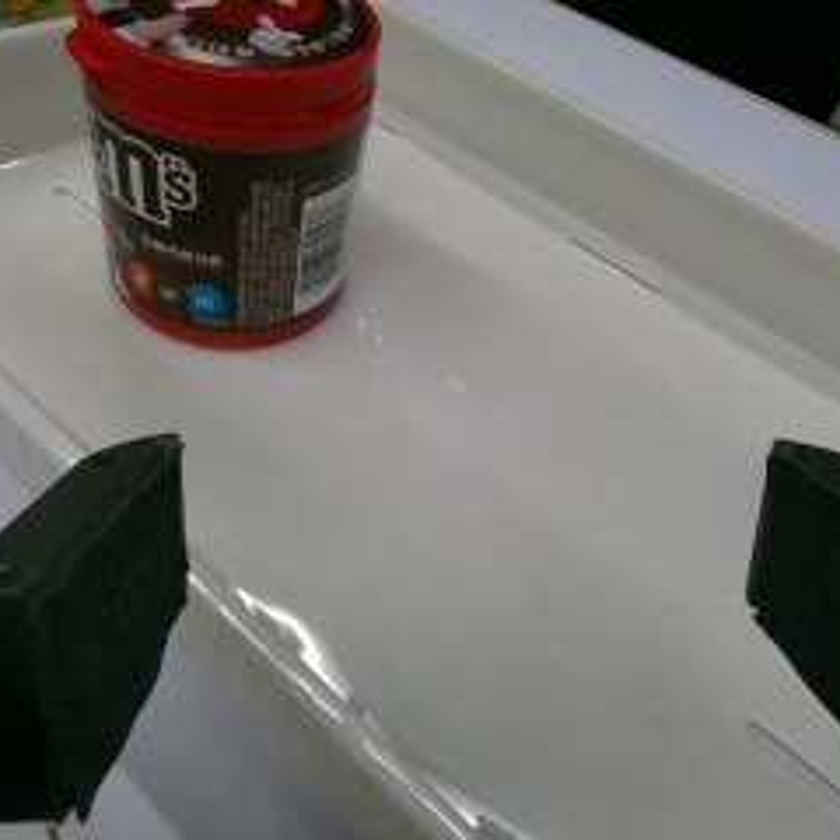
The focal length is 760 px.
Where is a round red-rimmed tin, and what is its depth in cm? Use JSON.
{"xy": [229, 82], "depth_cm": 14.6}
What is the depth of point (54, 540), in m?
0.069
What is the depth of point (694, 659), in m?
0.161
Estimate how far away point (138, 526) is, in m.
0.079
